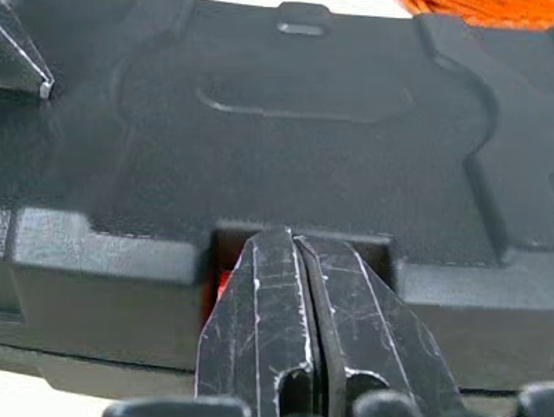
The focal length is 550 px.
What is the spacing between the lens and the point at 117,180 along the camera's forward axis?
0.12 meters

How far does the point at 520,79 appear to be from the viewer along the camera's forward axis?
16.4 cm

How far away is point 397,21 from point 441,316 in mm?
118

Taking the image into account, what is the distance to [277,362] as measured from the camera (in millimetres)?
63

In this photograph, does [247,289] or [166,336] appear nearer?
[247,289]

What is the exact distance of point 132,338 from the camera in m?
0.12

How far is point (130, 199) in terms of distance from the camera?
0.12m

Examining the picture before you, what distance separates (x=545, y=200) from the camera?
124 mm

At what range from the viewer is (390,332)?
0.230ft

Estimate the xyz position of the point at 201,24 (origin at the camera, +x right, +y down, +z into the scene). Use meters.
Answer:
(-0.025, -0.060, 0.179)

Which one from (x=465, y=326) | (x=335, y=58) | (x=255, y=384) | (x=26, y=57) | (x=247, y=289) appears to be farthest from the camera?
(x=335, y=58)

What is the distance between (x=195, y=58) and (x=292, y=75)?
30 mm

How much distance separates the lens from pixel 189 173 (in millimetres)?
125

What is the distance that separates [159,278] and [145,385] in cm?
4.3

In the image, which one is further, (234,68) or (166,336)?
(234,68)

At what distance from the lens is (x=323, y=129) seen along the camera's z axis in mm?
141

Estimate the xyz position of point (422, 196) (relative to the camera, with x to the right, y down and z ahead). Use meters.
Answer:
(0.033, -0.003, 0.125)

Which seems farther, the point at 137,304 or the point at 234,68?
the point at 234,68

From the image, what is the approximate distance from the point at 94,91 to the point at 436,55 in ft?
0.34

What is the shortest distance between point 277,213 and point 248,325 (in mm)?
49

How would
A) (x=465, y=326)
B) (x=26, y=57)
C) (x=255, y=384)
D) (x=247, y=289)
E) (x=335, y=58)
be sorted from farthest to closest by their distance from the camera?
(x=335, y=58) → (x=26, y=57) → (x=465, y=326) → (x=247, y=289) → (x=255, y=384)

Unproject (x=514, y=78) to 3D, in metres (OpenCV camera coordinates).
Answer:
(0.070, -0.038, 0.164)

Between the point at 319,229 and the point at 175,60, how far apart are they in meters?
0.08
